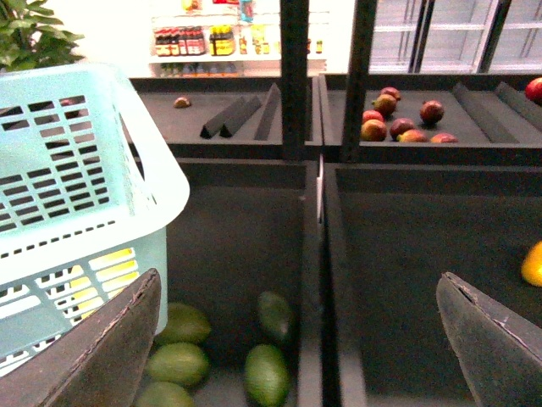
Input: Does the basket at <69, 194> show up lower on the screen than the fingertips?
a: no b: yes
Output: a
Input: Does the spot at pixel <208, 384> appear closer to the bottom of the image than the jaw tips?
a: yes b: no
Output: a
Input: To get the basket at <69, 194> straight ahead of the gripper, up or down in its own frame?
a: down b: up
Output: a
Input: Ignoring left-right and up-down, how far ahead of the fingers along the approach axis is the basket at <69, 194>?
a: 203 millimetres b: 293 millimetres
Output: b
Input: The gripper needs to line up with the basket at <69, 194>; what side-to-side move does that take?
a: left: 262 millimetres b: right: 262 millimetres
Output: a
